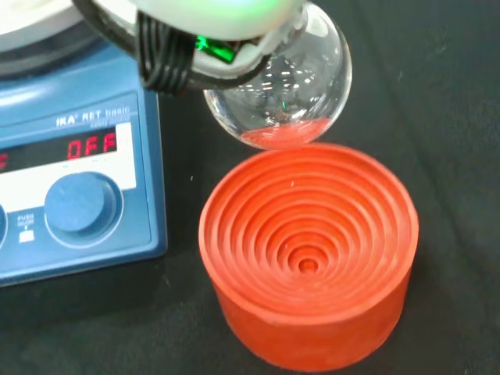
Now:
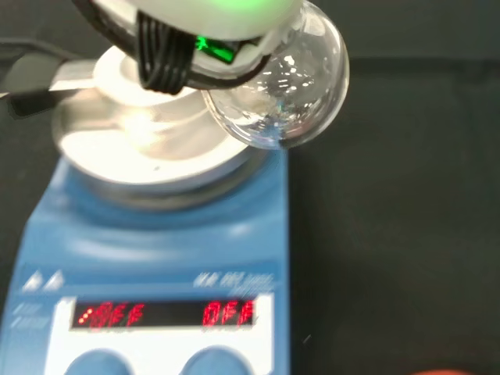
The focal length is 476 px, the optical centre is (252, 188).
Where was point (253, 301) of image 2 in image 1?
[114, 132]
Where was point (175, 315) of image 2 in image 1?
[40, 156]
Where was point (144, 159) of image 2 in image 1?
out of view
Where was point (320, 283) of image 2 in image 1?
[204, 134]
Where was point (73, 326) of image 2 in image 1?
out of view
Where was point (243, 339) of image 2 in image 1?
[107, 163]
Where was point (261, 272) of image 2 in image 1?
[122, 107]
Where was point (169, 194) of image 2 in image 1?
[23, 51]
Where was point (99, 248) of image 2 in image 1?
out of view
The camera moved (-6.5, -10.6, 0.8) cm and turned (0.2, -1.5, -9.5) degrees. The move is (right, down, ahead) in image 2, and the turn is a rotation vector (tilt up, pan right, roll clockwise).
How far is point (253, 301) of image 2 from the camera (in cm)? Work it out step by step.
Match in image 1: (114, 132)
Lens distortion: small
Corrected for the turn = (114, 132) rotated by (-0.2, 1.5, 9.5) degrees = (138, 113)
Shift in y = 113 - 301 = -188 px
Pixels from centre = 113 - 188 = -75 px
Depth = (focal length × move down - pixels from centre × move ahead) / shift = (476 × (-10.6) - (-75) × 0.8) / (-188) = (-5045.6 - (-60)) / (-188) = -4985.6 / (-188) = 26.5 cm
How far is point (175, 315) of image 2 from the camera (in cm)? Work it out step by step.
Match in image 1: (40, 156)
Lens distortion: small
Corrected for the turn = (40, 156) rotated by (-0.2, 1.5, 9.5) degrees = (63, 125)
Shift in y = 125 - 315 = -190 px
Pixels from centre = 125 - 188 = -63 px
Depth = (focal length × move down - pixels from centre × move ahead) / shift = (476 × (-10.6) - (-63) × 0.8) / (-190) = (-5045.6 - (-50.4)) / (-190) = -4995.2 / (-190) = 26.3 cm
